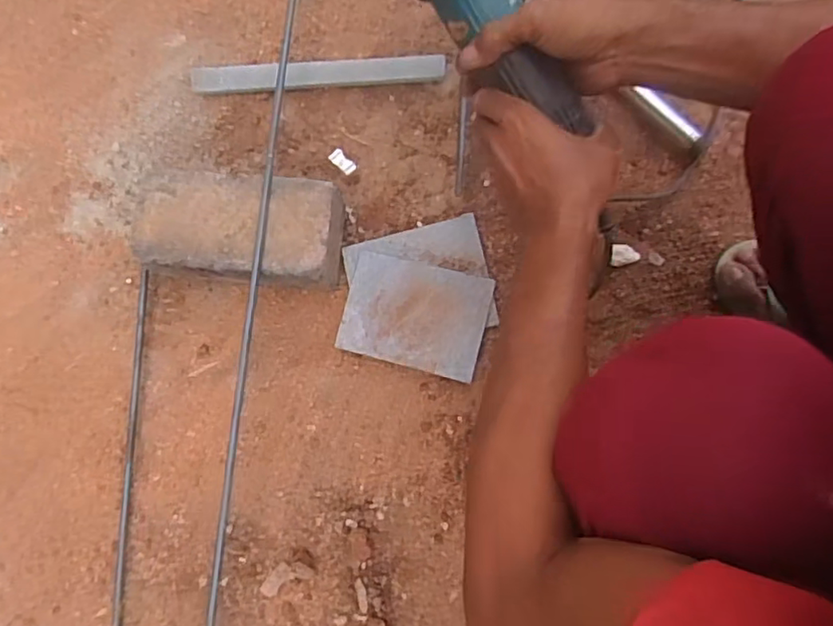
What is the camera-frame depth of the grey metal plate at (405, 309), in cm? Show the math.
Edge pixels: (347, 296), (484, 332)
Actual size parallel to the image plane ≈ 15.3 cm
Size in the image = √((484 − 347)² + (332 − 296)²) = 142 px
Focal length ≈ 600 px
Depth = focal length × actual size / size in the image = 600 × 15.3 / 142 = 64.6 cm
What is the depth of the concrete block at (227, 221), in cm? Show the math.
Edge pixels: (134, 211), (343, 234)
Actual size parallel to the image plane ≈ 22.9 cm
Size in the image = √((343 − 134)² + (234 − 211)²) = 210 px
Depth = focal length × actual size / size in the image = 600 × 22.9 / 210 = 65.4 cm
